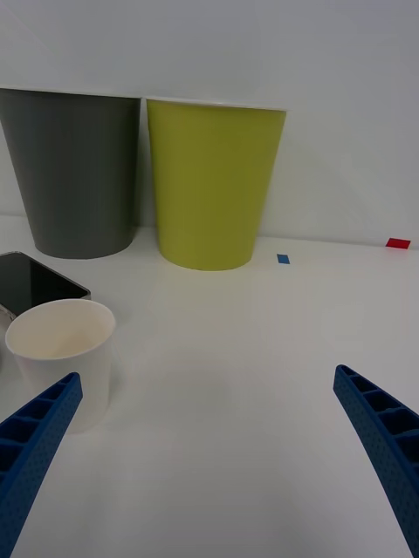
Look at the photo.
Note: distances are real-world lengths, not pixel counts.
Could you work out the distance between pixel (x=277, y=121) and pixel (x=98, y=404)? Roughly is fine. Reply in plain English. Straight-line distance, pixel (x=277, y=121) to pixel (x=98, y=404): 0.39 metres.
Could you work out the distance between pixel (x=78, y=37) and pixel (x=167, y=411)? Roughly is fine. Reply in plain English. Straight-line distance, pixel (x=78, y=37) to pixel (x=167, y=411): 0.58 metres.
Could you work out the distance between pixel (x=398, y=122) and pixel (x=206, y=97)? Roughly is fine. Reply in plain English. Straight-line distance, pixel (x=398, y=122) to pixel (x=206, y=97): 0.32 metres.
